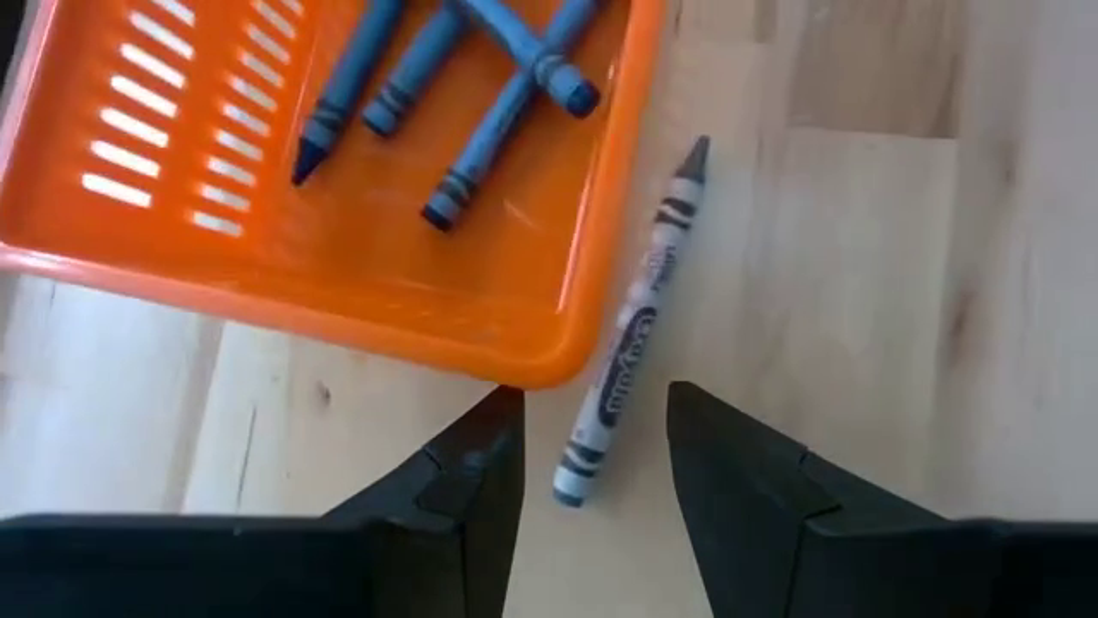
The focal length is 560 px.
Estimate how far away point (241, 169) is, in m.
0.141
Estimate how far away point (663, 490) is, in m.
0.126
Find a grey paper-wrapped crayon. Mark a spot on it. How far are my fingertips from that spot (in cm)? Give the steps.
Where the fingertips would meet: at (604, 410), depth ≈ 11.0 cm
Grey paper-wrapped crayon: at (633, 349), depth ≈ 12.7 cm
Forward = object depth − fingertip depth = 12.7 − 11.0 = 1.7 cm
Right of the fingertips ≈ 0.8 cm
Down from the fingertips ≈ -1.1 cm
Straight-line distance = √(forward² + right² + down²) = √(1.7² + 0.8² + (-1.1)²) = 2.2 cm
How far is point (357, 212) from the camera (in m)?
0.145
